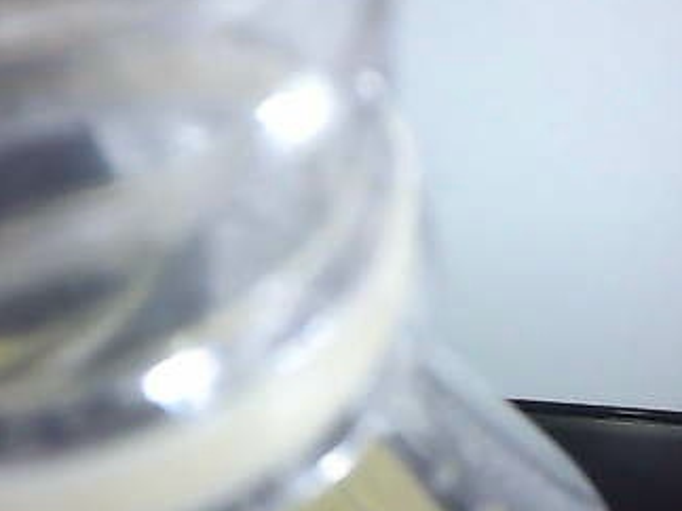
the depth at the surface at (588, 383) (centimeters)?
Somewhere near 32.7 cm.
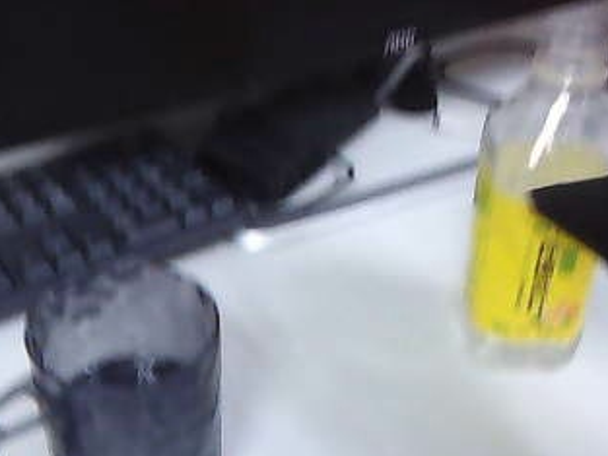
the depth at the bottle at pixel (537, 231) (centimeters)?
Somewhere near 40.7 cm.
